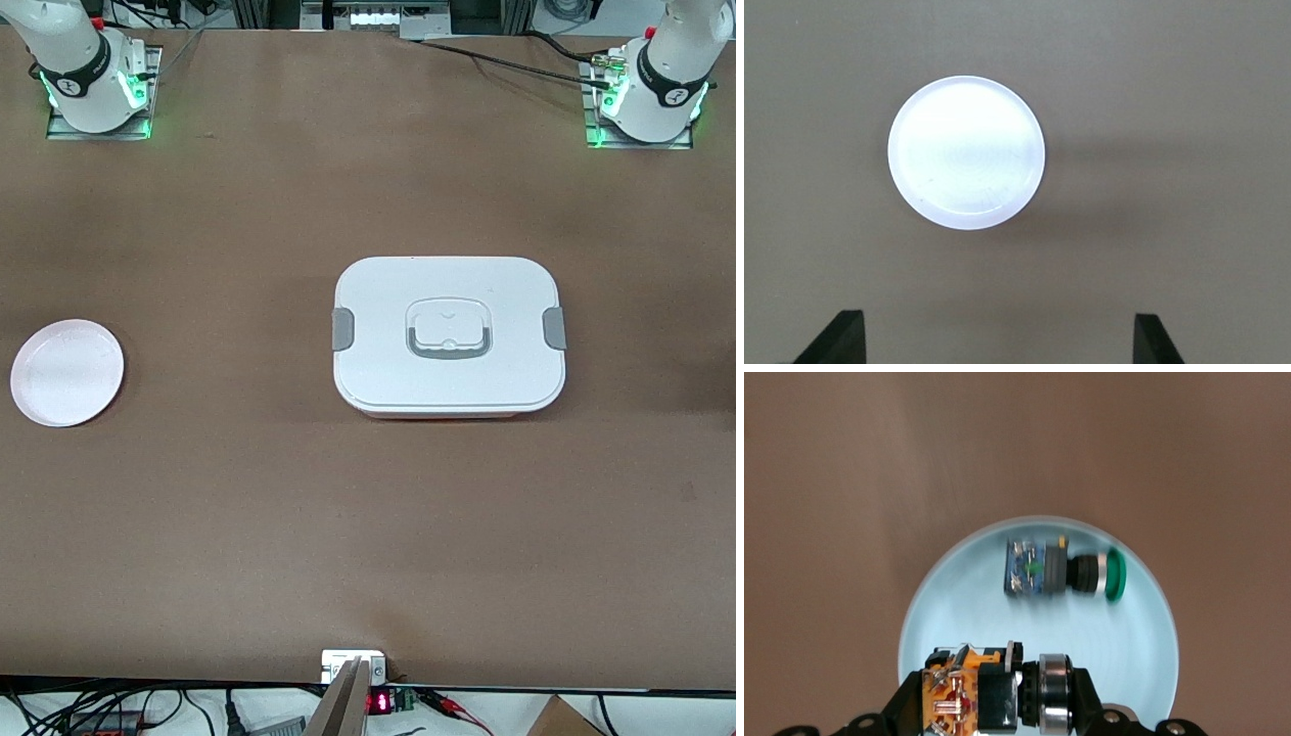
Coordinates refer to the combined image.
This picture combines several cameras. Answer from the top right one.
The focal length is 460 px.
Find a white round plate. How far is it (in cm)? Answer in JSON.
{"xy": [965, 151], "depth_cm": 55.3}
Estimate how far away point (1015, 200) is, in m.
0.56
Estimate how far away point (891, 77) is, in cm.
54.1
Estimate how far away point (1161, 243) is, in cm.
57.6
